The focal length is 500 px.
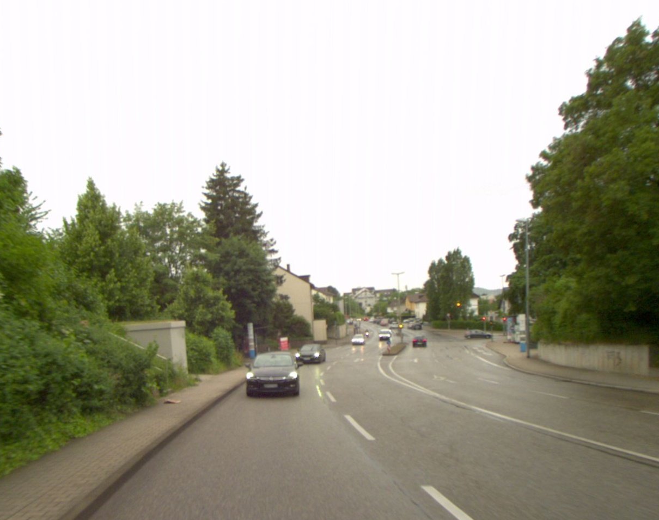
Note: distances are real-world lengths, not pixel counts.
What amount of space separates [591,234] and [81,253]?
857 inches

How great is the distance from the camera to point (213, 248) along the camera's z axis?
46.8 meters

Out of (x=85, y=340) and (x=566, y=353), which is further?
(x=566, y=353)

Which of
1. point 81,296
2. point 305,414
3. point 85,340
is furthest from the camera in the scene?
point 81,296

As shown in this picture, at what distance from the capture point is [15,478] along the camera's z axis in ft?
17.7

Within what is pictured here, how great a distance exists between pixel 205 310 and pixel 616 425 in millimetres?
24730

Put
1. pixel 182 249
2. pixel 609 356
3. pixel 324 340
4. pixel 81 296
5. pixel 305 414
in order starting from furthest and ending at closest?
pixel 324 340, pixel 182 249, pixel 609 356, pixel 81 296, pixel 305 414

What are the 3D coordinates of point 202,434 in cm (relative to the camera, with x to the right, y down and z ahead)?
(-262, 350, 935)

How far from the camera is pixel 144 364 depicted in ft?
39.5

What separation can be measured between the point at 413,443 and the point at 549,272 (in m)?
59.6

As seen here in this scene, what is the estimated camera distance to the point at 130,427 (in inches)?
373

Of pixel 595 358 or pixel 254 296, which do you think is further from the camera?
pixel 254 296

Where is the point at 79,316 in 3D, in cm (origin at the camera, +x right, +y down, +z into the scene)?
(-669, 142, 1220)

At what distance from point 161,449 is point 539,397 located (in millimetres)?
12898

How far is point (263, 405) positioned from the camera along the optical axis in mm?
14423

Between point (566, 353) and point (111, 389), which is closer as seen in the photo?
point (111, 389)

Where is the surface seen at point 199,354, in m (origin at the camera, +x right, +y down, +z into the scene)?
(-7.26, 5.05, 25.83)

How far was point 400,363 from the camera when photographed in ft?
128

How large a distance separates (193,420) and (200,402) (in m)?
3.56

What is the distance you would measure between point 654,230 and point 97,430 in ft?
64.7

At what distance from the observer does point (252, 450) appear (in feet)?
25.6

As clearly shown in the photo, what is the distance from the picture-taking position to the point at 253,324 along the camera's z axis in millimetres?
53351

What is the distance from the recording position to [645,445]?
28.5ft
